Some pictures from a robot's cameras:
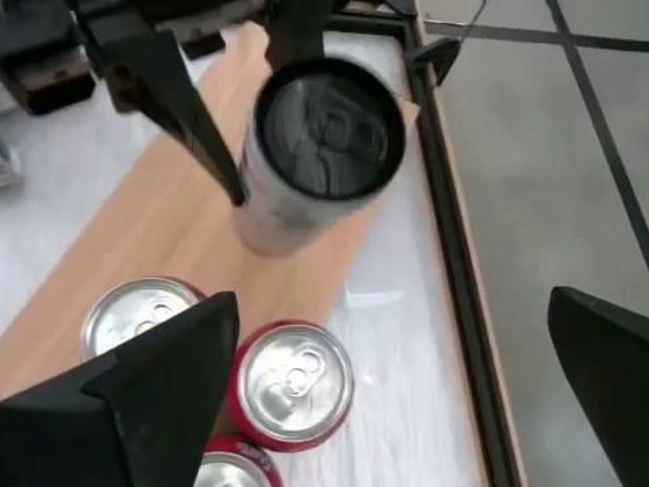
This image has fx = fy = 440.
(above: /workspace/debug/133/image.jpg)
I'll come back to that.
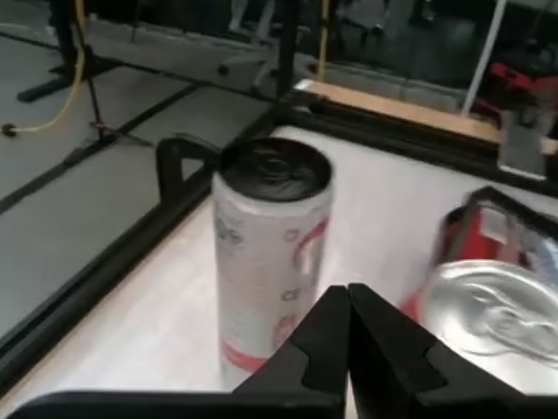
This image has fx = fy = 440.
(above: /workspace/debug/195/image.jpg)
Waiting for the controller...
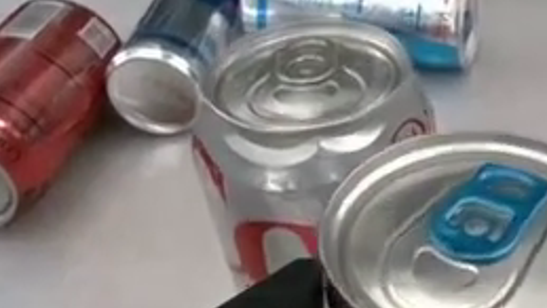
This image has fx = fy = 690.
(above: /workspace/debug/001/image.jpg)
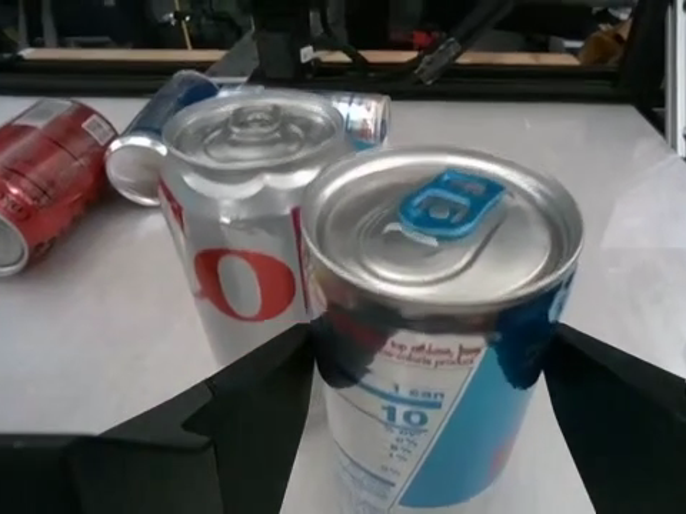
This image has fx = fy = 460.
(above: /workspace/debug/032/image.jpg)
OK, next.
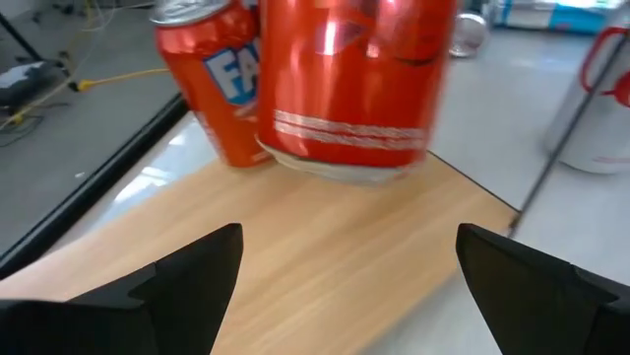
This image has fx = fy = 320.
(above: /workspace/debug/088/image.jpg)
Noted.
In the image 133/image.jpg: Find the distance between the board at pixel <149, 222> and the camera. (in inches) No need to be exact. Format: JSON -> {"estimate_in": 14}
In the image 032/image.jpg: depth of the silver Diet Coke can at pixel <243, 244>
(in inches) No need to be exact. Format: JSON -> {"estimate_in": 5}
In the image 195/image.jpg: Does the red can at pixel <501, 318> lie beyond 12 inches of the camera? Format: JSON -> {"estimate": false}
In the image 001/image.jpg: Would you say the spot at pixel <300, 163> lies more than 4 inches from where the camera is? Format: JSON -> {"estimate": true}
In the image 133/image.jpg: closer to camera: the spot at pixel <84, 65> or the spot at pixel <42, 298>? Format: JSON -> {"estimate": "spot at pixel <84, 65>"}
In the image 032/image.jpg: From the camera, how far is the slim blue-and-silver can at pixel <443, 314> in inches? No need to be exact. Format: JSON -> {"estimate_in": 3}
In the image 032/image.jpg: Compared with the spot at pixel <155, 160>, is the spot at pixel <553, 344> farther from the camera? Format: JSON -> {"estimate": false}
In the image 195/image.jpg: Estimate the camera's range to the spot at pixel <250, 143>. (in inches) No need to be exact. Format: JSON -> {"estimate_in": 8}
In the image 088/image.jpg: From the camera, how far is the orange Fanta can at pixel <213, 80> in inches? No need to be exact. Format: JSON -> {"estimate_in": 8}
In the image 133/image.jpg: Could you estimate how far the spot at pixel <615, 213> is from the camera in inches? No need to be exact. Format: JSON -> {"estimate_in": 60}
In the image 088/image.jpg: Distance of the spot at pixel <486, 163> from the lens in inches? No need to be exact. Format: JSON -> {"estimate_in": 11}
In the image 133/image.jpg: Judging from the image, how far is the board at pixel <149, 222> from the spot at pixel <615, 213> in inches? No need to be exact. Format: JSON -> {"estimate_in": 65}
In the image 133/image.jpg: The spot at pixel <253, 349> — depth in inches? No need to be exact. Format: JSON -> {"estimate_in": 9}
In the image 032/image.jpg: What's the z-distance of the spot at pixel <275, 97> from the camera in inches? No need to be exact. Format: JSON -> {"estimate_in": 6}
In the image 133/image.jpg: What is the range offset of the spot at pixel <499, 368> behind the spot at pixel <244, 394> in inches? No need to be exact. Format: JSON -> {"estimate_in": 7}
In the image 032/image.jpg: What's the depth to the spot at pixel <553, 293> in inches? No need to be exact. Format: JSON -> {"estimate_in": 3}
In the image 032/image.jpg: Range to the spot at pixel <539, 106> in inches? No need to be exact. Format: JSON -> {"estimate_in": 18}
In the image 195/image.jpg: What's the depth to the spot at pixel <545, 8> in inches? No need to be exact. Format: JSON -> {"estimate_in": 28}
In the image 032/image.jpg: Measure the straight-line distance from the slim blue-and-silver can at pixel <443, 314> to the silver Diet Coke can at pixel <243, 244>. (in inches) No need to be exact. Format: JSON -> {"estimate_in": 3}
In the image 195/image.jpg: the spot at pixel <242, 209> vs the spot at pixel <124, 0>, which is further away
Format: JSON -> {"estimate": "spot at pixel <124, 0>"}
